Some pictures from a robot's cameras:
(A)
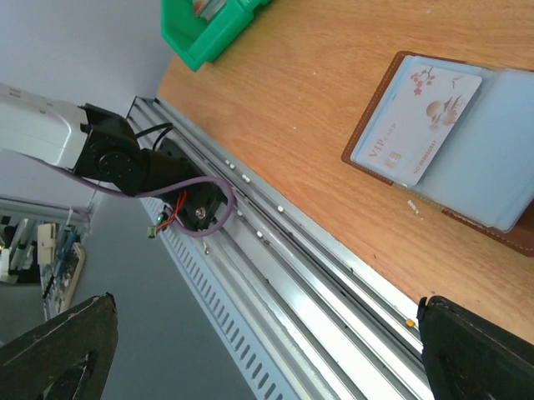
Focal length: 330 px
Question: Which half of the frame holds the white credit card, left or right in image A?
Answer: Right

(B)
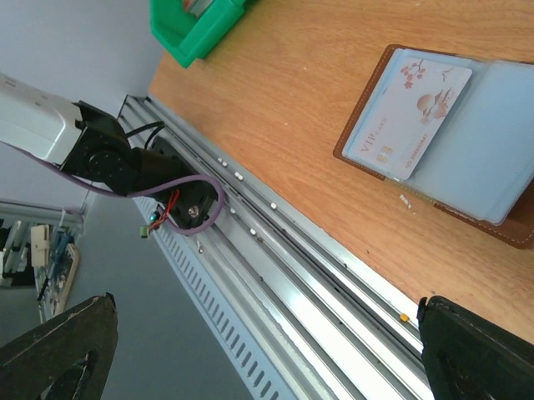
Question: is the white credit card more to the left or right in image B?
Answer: Right

